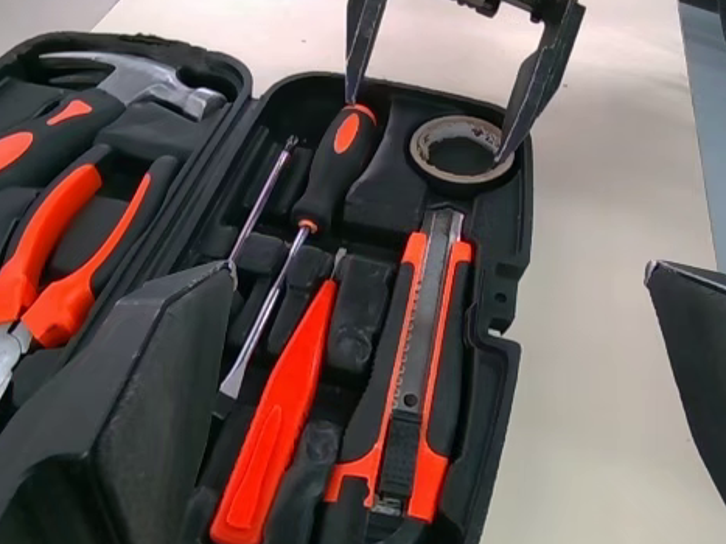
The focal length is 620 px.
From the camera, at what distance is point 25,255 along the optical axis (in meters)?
0.252

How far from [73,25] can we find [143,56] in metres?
0.108

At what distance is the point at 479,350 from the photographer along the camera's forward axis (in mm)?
232

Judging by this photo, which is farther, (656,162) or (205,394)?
(656,162)

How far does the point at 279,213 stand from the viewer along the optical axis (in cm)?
28.3

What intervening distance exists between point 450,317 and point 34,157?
0.203 metres

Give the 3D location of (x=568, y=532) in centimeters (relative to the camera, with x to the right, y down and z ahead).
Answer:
(7.3, 9.4, 21.8)

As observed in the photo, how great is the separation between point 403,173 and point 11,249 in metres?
0.171

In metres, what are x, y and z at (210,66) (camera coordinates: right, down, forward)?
(-0.084, -0.114, 0.339)

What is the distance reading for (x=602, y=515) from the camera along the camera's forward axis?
220 millimetres

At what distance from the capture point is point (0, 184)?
10.88 inches

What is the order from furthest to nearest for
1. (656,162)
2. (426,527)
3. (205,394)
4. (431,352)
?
(656,162), (431,352), (426,527), (205,394)

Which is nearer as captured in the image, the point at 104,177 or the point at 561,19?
the point at 561,19

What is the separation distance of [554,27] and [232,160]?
0.155 metres

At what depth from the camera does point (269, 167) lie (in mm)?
302

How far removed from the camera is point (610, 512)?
0.725 ft

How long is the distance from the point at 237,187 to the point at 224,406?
106 mm

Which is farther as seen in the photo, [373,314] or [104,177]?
[104,177]

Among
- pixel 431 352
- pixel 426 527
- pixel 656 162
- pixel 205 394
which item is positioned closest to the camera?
pixel 205 394

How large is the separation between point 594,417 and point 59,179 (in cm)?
25.2

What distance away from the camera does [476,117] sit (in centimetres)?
31.6

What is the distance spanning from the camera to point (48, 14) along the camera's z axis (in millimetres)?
419

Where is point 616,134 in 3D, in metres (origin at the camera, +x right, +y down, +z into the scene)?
(0.147, -0.080, 0.347)
